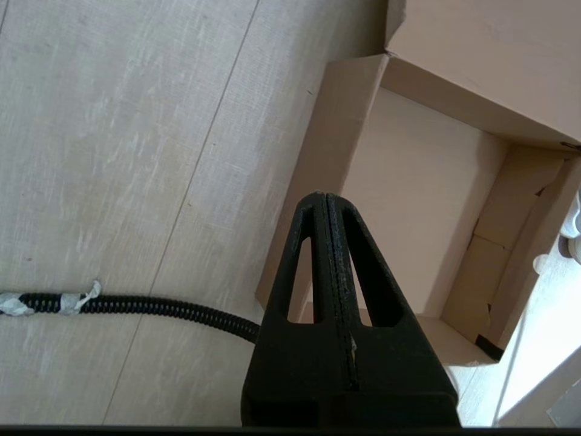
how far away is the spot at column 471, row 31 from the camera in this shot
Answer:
38.5 cm
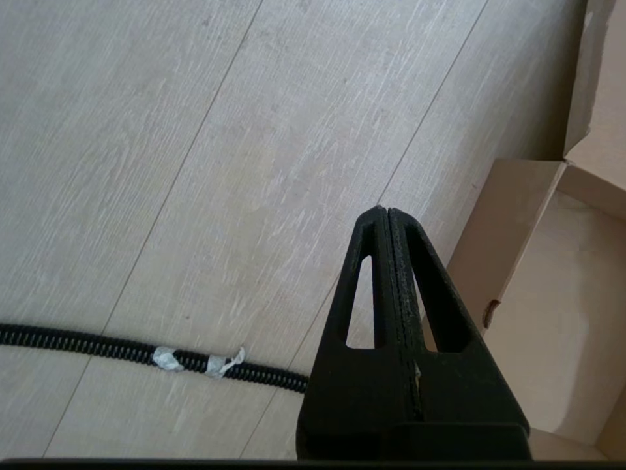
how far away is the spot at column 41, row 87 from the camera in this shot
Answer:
42.7 cm
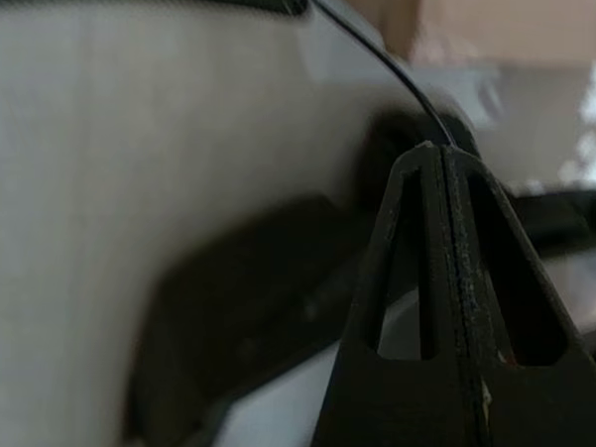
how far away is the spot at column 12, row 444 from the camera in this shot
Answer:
70.5 cm
